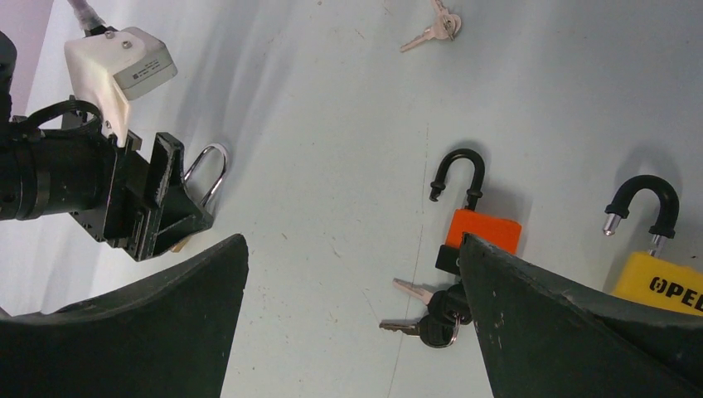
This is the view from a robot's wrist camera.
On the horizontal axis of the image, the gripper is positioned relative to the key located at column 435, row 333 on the left.
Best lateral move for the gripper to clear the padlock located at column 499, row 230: left.
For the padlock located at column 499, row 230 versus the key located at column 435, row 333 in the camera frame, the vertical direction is up.
